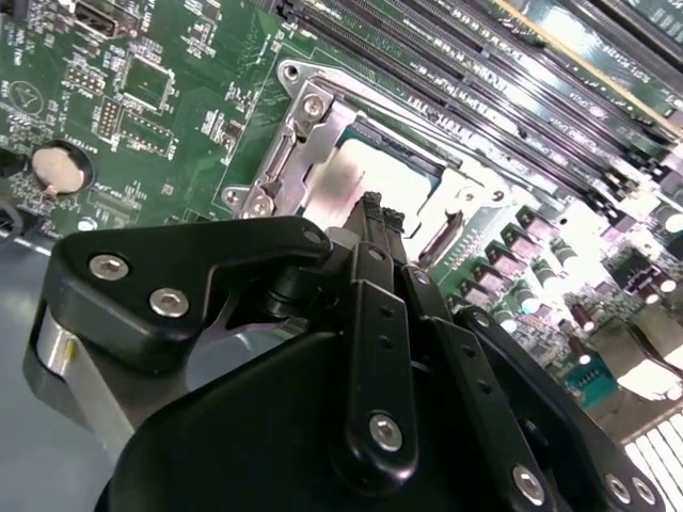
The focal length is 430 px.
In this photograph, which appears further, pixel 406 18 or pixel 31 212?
pixel 31 212

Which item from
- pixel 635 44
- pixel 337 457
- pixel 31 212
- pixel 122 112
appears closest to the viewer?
pixel 337 457

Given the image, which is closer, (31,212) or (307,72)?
(307,72)

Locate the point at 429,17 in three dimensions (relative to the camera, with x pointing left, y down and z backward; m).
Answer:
(-0.029, -0.077, -0.137)

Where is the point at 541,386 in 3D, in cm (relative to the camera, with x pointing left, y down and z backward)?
(-4.7, 3.1, -9.8)

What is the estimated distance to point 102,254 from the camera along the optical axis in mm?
74

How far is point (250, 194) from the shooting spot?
0.565 ft

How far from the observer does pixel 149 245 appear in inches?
3.19

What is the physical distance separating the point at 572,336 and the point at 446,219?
98 mm

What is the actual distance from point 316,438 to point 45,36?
0.168 meters

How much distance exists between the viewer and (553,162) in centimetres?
16.2

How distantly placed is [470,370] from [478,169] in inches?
4.01

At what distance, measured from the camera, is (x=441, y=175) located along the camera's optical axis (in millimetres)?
164

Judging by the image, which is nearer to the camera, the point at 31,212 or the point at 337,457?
the point at 337,457

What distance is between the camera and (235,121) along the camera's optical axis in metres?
0.161

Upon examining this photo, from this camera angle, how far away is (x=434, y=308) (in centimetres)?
11.0

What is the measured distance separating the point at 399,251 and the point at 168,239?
74 mm

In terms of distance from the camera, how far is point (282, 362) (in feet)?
0.250

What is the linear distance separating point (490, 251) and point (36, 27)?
0.635 ft

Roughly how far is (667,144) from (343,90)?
114mm

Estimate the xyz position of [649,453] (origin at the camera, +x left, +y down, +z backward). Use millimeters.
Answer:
(-138, 89, -187)

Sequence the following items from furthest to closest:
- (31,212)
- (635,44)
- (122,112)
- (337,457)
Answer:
(31,212) → (122,112) → (635,44) → (337,457)

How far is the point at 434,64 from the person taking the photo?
0.476 feet
